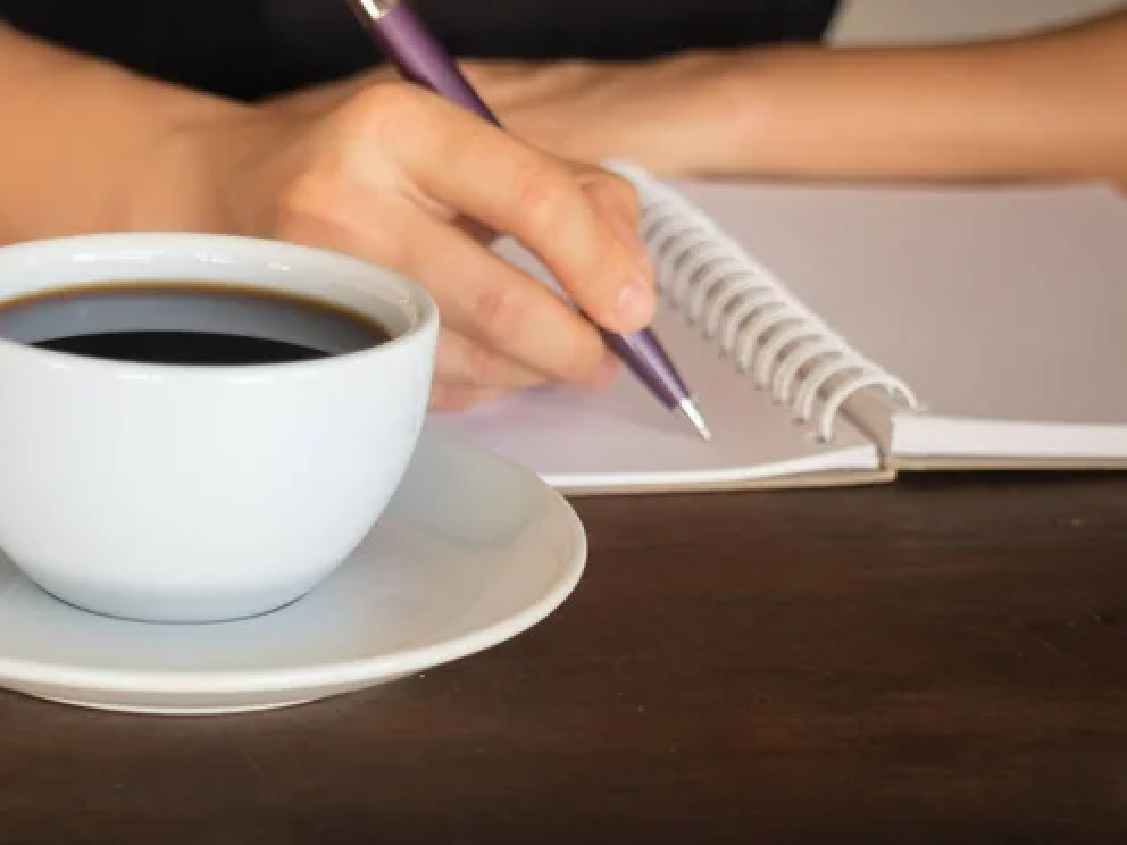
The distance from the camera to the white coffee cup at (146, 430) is 47.1cm.
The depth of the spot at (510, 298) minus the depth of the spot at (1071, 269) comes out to -12.4cm.
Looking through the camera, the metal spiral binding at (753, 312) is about 67.3cm away.
